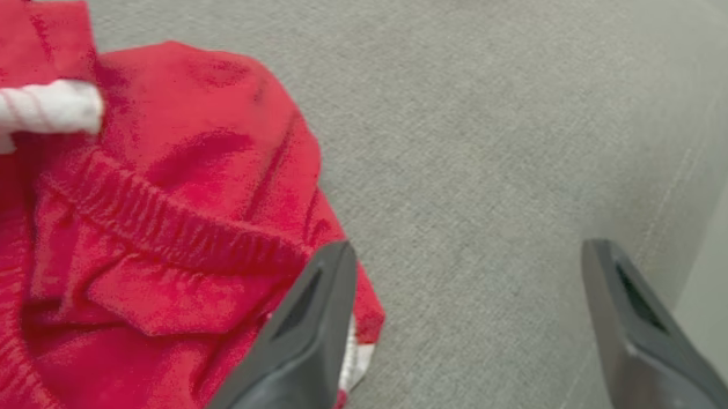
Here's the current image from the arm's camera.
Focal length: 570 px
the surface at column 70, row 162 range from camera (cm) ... 17.3
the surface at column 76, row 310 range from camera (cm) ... 17.0
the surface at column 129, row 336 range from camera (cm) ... 17.3
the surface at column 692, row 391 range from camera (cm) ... 6.4
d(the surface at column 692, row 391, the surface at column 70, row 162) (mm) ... 165
